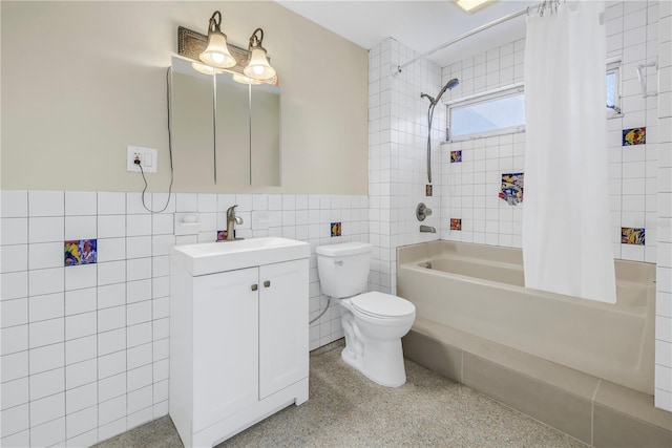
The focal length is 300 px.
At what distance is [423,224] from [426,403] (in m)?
1.54

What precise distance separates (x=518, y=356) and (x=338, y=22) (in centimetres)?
245

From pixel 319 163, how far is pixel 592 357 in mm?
1931

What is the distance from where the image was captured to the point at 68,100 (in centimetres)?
127

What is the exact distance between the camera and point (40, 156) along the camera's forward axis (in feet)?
4.00

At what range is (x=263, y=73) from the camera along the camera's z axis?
1.75 m

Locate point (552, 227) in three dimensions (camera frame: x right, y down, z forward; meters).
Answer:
(1.05, 0.02, 1.46)

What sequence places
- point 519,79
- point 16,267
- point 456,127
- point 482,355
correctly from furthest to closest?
point 456,127 > point 519,79 > point 482,355 > point 16,267

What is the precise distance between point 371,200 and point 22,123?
2.05 meters

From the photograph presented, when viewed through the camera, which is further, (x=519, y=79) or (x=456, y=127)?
(x=456, y=127)

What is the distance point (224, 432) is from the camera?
1.35m

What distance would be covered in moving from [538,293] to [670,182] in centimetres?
77

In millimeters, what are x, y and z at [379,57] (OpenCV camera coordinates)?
(354, -1354, 2443)

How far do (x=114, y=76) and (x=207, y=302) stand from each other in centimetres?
111

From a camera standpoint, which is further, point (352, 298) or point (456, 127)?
point (456, 127)

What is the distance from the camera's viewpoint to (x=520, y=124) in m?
2.50

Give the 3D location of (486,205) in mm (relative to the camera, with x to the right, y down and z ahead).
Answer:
(1342, -168, 2682)

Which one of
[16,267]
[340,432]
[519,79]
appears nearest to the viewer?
[16,267]

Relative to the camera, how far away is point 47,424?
126 cm

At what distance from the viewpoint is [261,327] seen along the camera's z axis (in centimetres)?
146

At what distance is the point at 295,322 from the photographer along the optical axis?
62.6 inches

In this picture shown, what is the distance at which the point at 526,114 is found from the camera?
158cm

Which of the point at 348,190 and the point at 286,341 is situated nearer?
the point at 286,341
